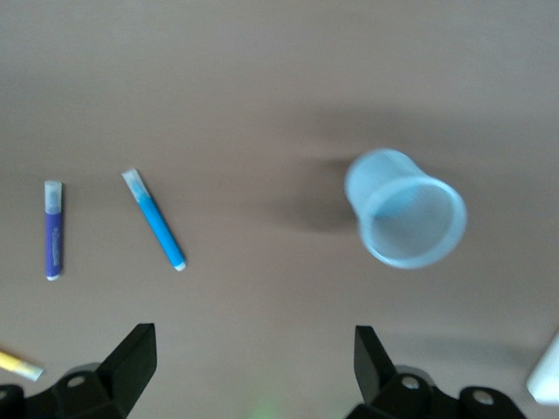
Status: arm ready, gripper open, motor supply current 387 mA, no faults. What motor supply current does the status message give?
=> 387 mA
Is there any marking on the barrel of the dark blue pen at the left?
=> Yes, there is small, pale lettering along its barrel, too blurry to read.
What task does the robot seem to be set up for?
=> It seems to be set up to pick up the markers, perhaps to put them in the cup.
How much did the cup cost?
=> The photo doesn't show what the cup cost, so I can't tell.
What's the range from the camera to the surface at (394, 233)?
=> 363 mm
